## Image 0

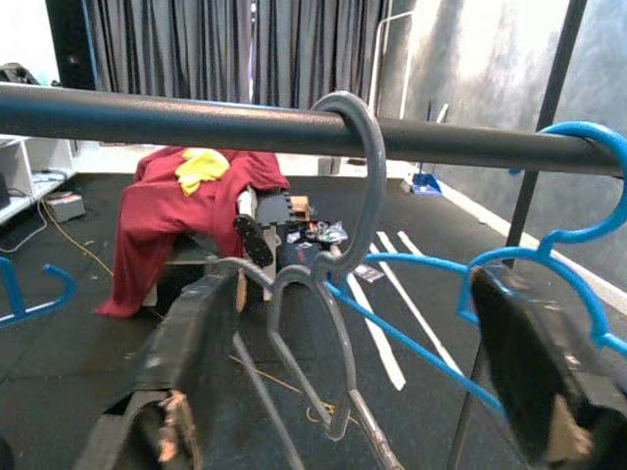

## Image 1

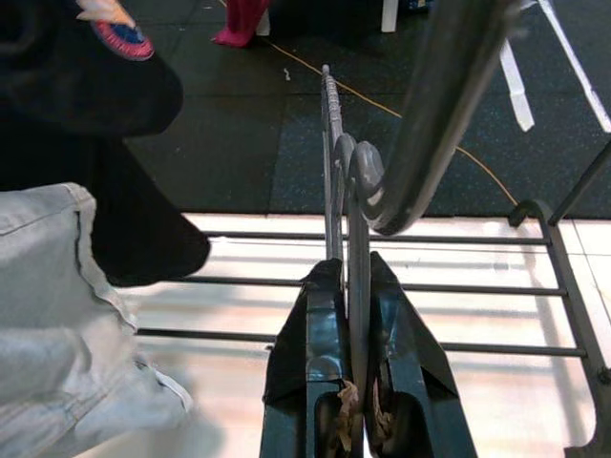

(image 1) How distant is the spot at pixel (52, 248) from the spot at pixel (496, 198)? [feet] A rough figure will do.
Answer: 3ft
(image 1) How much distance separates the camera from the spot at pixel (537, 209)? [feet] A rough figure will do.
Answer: 3ft
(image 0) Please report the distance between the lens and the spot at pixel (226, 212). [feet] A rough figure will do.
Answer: 4ft
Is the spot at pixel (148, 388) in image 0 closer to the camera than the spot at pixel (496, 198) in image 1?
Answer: yes
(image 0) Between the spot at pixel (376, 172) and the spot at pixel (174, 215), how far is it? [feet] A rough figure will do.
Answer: 4ft
